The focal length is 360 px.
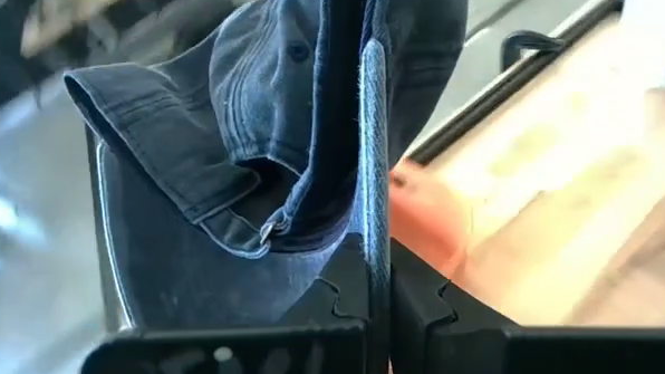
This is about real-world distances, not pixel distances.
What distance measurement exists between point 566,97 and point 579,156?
13.1cm

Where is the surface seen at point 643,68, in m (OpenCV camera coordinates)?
(0.440, -0.168, 0.494)

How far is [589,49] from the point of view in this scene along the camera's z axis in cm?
59.3

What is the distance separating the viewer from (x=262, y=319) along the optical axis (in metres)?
0.18

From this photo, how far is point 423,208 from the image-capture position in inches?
14.44

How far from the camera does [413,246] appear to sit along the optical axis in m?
0.40

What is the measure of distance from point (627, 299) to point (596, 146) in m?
0.23

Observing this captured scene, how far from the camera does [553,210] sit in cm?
41.3

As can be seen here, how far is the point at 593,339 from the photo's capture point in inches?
1.38

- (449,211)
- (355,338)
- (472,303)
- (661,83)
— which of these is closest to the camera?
(355,338)

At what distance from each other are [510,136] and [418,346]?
20.94 inches

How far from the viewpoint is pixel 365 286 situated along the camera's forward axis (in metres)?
0.07

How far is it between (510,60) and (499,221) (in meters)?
0.35

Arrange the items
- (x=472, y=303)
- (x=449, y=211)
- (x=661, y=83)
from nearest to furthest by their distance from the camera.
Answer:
(x=472, y=303), (x=449, y=211), (x=661, y=83)

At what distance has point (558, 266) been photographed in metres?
0.37

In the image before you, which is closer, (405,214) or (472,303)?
(472,303)

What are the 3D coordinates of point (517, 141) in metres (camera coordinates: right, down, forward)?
(0.269, -0.067, 0.516)

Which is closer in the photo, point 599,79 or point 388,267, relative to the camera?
point 388,267

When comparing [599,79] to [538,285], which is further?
[599,79]

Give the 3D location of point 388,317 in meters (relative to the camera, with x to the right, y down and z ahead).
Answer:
(0.013, 0.030, 0.083)

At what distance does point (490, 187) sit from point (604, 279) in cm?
16.5

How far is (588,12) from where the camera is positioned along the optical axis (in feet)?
2.10

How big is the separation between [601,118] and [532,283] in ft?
0.95
